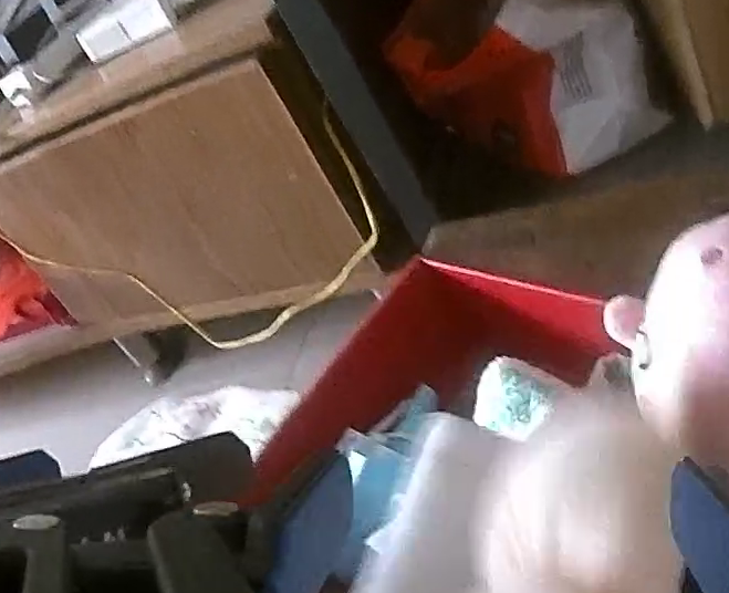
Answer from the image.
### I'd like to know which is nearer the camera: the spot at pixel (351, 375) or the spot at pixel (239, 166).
spot at pixel (351, 375)

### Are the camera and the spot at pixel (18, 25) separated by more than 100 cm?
No.

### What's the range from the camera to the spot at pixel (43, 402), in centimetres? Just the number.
113

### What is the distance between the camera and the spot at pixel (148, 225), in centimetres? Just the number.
77

